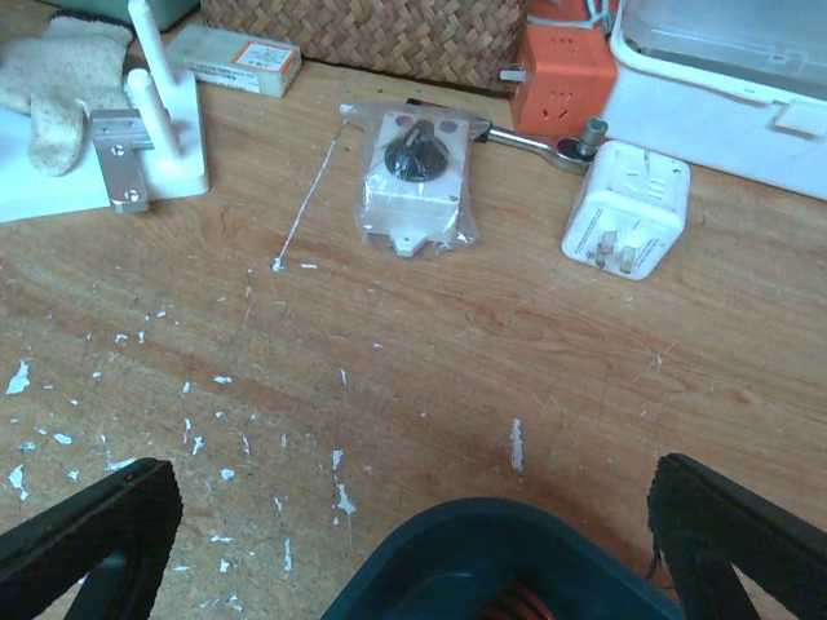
gripper approach distance the white cube adapter at (627, 220): 8.2 inches.
forward reach from fingertips to the woven wicker basket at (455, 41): 13.9 inches.
the white cube adapter at (627, 220) sideways correction: 4.7 inches to the right.
the woven wicker basket side-to-side offset relative to the gripper: 1.1 inches to the right.
